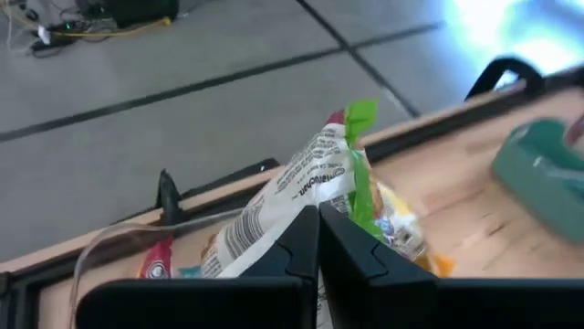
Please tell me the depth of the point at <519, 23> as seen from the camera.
2407 millimetres

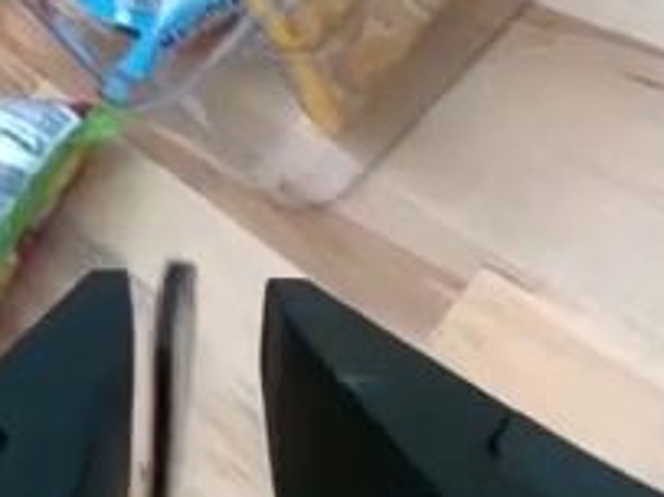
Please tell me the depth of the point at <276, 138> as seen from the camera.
419 millimetres

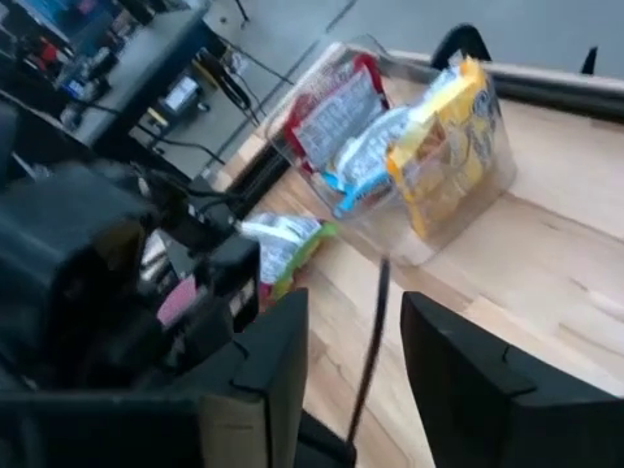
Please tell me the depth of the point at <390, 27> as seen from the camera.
2433 millimetres

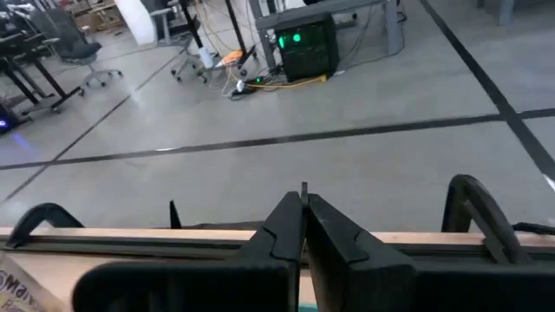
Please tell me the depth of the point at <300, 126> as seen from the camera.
2076 millimetres

